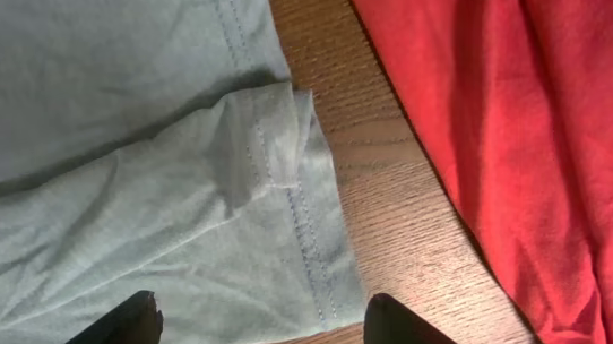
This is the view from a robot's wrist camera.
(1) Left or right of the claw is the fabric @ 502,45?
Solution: right
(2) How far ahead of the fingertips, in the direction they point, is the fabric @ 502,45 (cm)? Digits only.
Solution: 7.7
